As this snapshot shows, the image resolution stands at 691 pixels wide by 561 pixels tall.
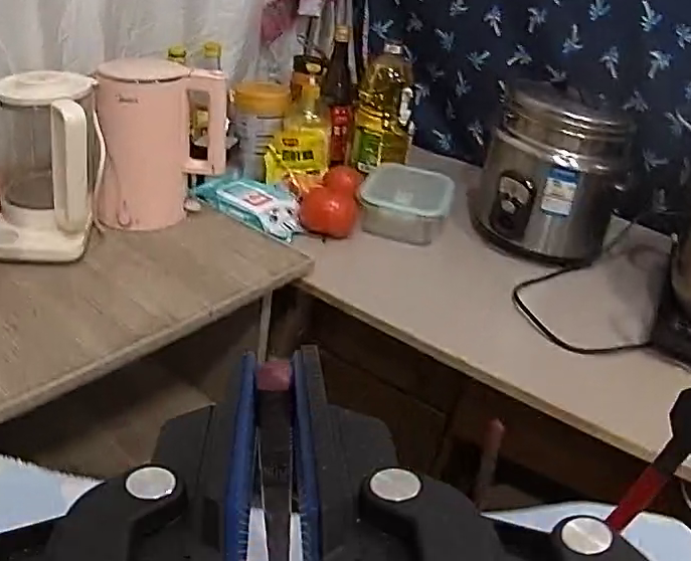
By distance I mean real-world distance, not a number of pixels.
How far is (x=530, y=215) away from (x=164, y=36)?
695 millimetres

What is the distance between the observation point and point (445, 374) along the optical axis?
94.8cm

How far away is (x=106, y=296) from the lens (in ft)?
2.37

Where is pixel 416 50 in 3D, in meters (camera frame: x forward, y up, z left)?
(1.333, 0.516, -0.170)

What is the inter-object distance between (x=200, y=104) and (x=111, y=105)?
13.8 cm

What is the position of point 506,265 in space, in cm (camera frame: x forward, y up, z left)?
(99.3, 2.0, -26.4)

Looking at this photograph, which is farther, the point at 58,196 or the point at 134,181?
the point at 134,181

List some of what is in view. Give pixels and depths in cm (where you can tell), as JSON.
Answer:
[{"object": "desk", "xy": [31, 324], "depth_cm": 64.4}, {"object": "dark chopstick", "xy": [275, 556]}]

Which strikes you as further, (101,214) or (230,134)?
(230,134)

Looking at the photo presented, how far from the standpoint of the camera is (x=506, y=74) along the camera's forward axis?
4.002 ft

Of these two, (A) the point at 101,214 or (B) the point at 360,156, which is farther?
(B) the point at 360,156

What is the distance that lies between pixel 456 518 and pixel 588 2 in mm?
1201

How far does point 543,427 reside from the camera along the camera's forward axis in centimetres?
81.6

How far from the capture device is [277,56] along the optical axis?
4.071ft

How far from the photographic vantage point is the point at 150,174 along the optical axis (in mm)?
839

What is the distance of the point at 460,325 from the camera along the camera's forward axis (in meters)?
0.83

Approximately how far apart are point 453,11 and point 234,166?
23.07 inches

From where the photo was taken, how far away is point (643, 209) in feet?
3.87
